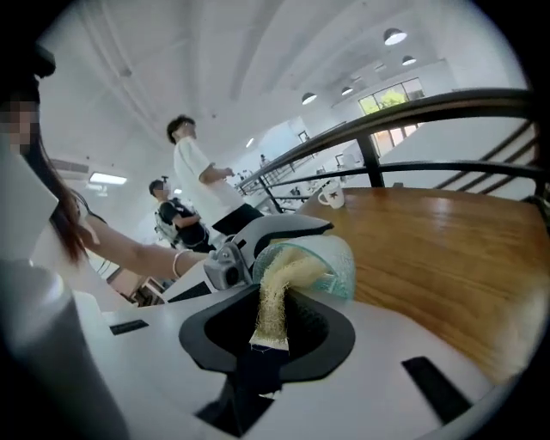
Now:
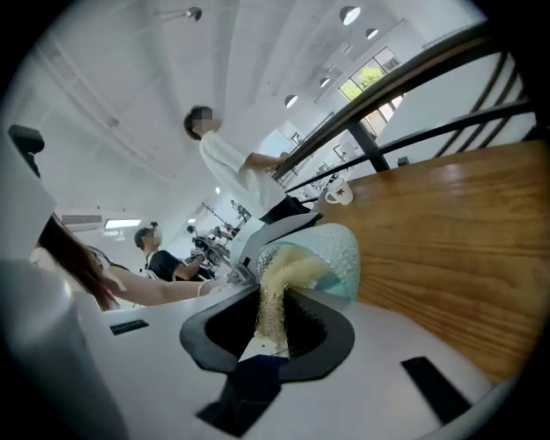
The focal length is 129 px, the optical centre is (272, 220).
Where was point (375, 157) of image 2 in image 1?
[374, 173]
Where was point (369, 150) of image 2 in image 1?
[370, 165]
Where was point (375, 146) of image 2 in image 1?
[377, 163]
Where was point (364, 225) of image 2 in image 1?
[348, 230]
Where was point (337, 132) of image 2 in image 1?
[344, 140]
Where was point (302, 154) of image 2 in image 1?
[303, 152]
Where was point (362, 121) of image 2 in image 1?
[371, 137]
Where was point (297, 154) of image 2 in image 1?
[301, 150]
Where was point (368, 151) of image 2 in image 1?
[369, 166]
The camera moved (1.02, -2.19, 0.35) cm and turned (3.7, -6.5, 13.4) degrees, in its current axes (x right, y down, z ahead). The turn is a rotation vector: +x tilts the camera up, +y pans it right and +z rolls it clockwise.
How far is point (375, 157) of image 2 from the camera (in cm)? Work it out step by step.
Same point in image 1: (374, 173)
Lens distortion: too large to triangulate
Depth by eye: about 45.4 cm
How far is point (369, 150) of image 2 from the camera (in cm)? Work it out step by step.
Same point in image 1: (370, 165)
Lens distortion: too large to triangulate
Depth by eye: about 45.1 cm
